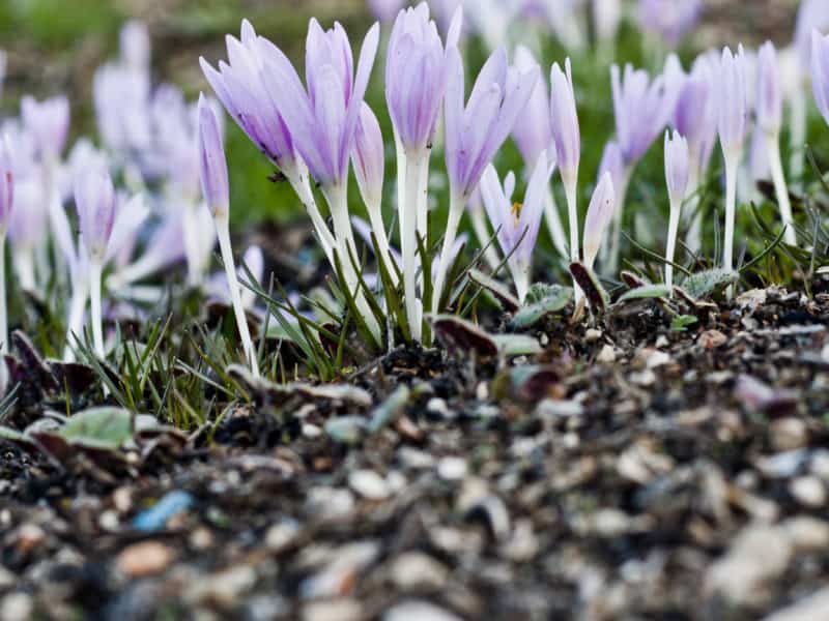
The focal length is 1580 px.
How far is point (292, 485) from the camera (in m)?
0.438
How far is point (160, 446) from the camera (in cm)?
47.3
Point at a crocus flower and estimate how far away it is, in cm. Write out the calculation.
Location: (327, 124)
Edges: (312, 19), (377, 342)
Span in the image = √((377 - 312)² + (342 - 19)²) = 329 px
Actual span ≈ 10.1 cm
Distance = focal length · actual span / span in the image = 1580 · 10.1 / 329 = 48.5 cm
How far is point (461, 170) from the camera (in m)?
0.499
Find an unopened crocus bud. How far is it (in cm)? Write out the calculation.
Location: (212, 161)
Edges: (202, 94), (219, 216)
Span in the image = √((219 - 202)² + (216 - 94)²) = 123 px
Actual span ≈ 3.9 cm
Distance = focal length · actual span / span in the image = 1580 · 3.9 / 123 = 50.1 cm
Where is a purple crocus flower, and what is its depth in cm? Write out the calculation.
Location: (477, 134)
Edges: (433, 312), (502, 49)
Span in the image = √((502 - 433)² + (312 - 49)²) = 272 px
Actual span ≈ 8.5 cm
Distance = focal length · actual span / span in the image = 1580 · 8.5 / 272 = 49.4 cm
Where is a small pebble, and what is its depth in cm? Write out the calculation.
Location: (144, 559)
Edges: (116, 564), (172, 554)
Span in the image = √((172 - 116)² + (564 - 554)²) = 57 px
Actual span ≈ 1.5 cm
Distance = focal length · actual span / span in the image = 1580 · 1.5 / 57 = 41.6 cm
